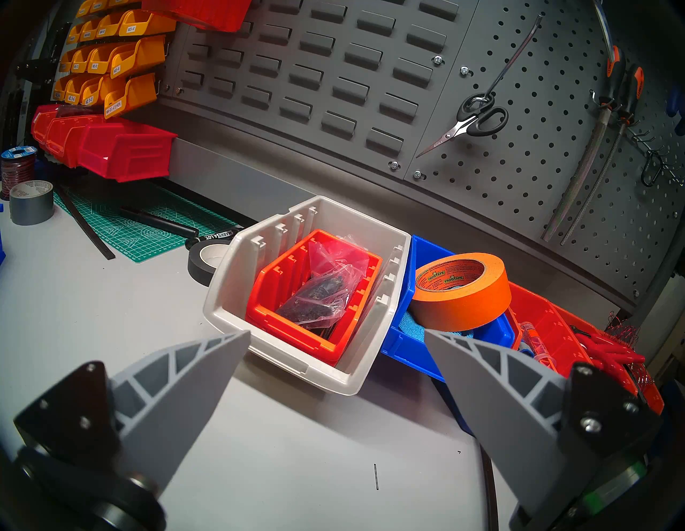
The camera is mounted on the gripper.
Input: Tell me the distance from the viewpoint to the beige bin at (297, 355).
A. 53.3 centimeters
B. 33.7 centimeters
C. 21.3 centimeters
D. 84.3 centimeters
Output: C
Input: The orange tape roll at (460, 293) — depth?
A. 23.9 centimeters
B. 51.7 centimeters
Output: A
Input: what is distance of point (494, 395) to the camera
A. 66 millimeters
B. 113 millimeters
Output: A
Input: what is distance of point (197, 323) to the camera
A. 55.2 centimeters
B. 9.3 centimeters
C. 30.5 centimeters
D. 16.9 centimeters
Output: C
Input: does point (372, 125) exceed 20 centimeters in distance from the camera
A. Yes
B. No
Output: A
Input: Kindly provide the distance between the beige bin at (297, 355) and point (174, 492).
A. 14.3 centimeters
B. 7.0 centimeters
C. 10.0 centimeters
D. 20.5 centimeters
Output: A
